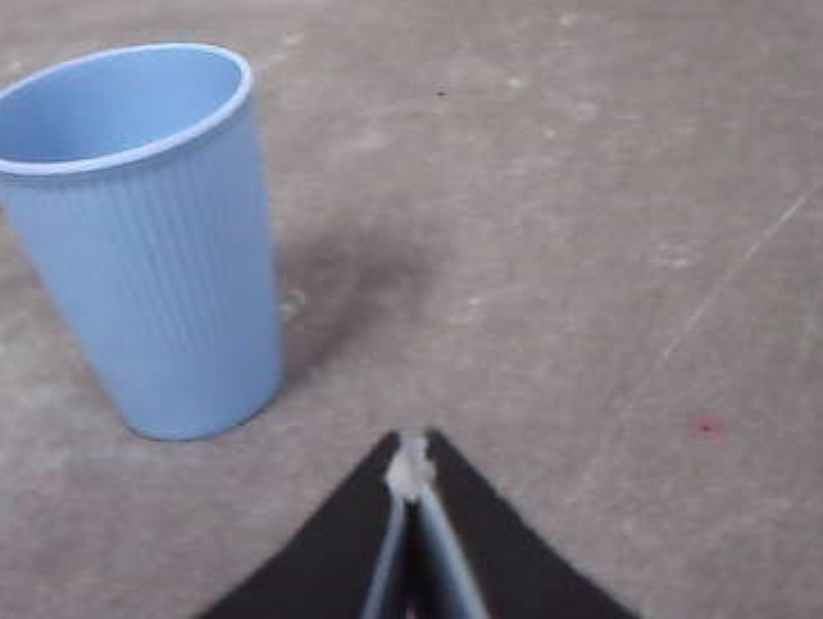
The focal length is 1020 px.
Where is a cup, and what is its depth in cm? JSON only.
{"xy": [164, 294], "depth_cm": 29.0}
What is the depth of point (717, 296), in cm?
34.7
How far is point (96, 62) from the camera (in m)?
0.320
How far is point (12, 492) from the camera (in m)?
0.320
